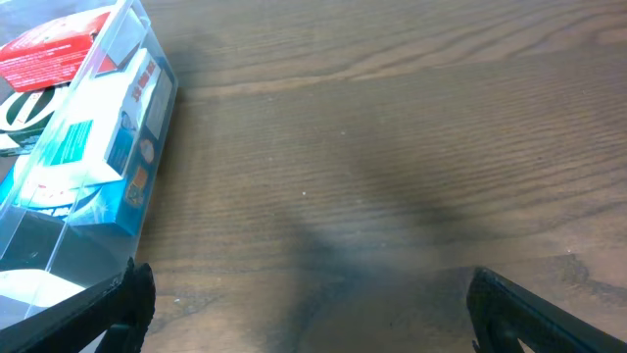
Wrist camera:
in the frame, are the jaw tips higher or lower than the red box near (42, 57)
The jaw tips are lower in the frame.

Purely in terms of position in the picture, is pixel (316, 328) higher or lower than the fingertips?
Pixel (316, 328) is lower in the picture.

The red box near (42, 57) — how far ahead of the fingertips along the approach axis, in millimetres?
169 mm along the approach axis.

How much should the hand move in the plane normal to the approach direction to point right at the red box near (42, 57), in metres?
The gripper should go 0.195 m to the left and 0.054 m up.

